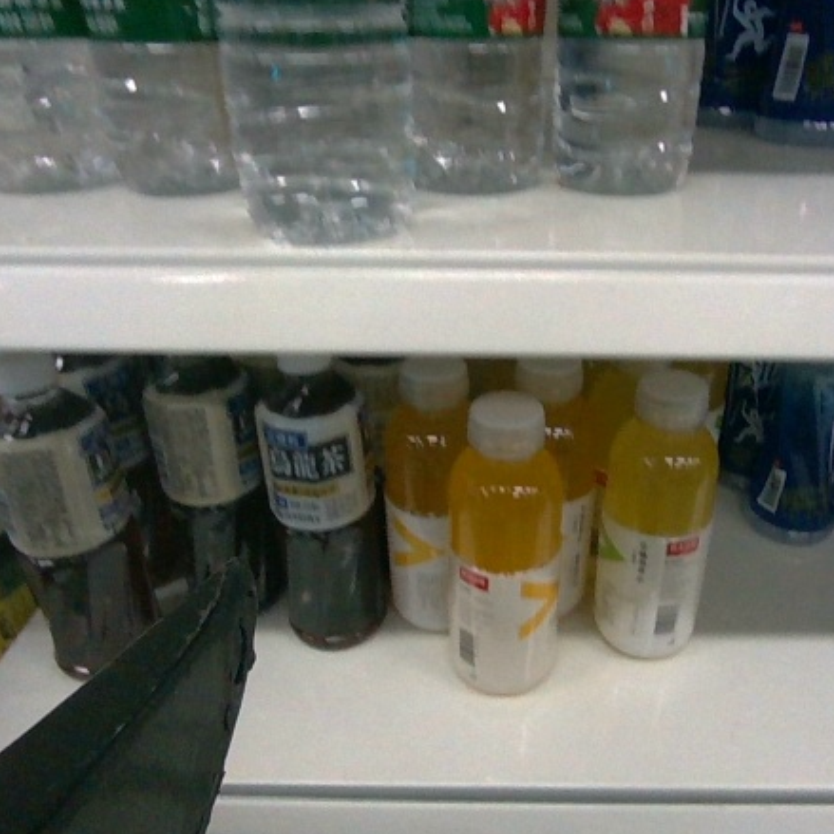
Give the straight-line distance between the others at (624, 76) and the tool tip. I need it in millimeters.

268 millimeters.

